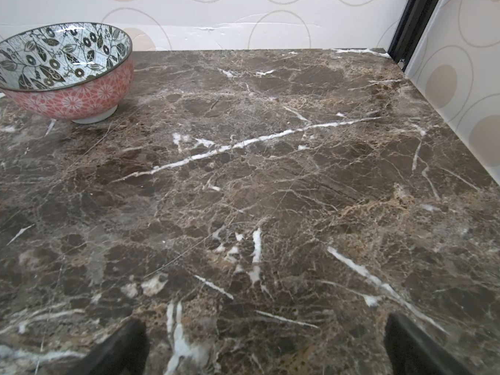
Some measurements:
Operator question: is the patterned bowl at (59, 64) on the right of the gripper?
nope
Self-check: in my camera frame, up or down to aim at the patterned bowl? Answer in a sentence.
Go up to aim at the patterned bowl.
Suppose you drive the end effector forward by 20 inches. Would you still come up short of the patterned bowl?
nope
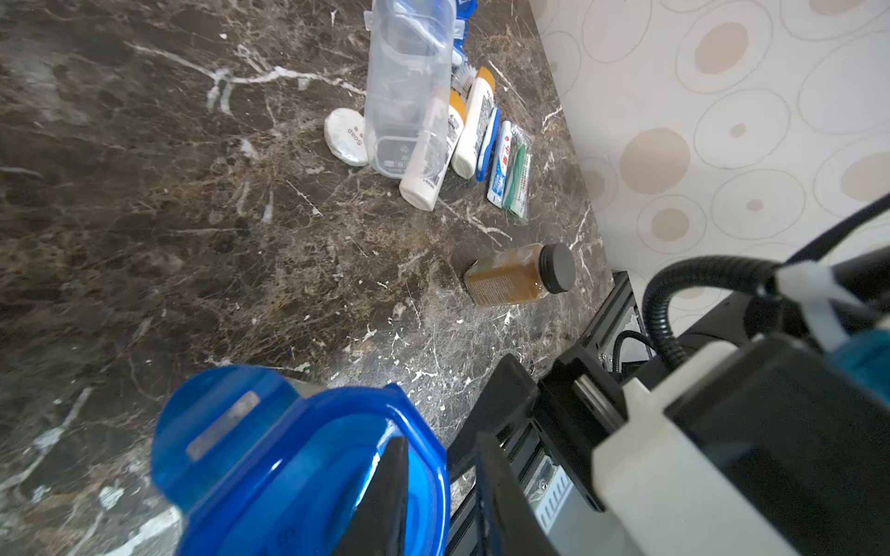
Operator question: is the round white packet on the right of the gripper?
nope
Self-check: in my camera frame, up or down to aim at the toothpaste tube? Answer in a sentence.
Go up to aim at the toothpaste tube.
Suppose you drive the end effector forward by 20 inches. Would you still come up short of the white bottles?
nope
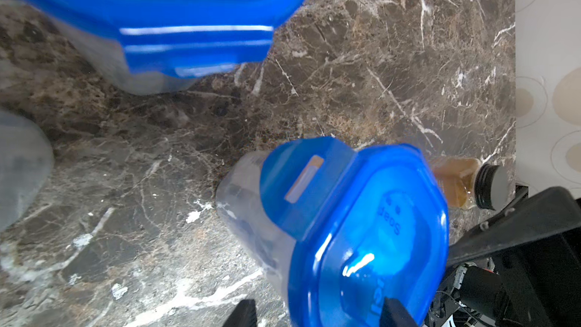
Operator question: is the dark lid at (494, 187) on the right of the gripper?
yep
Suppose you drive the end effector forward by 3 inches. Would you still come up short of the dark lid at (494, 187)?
yep
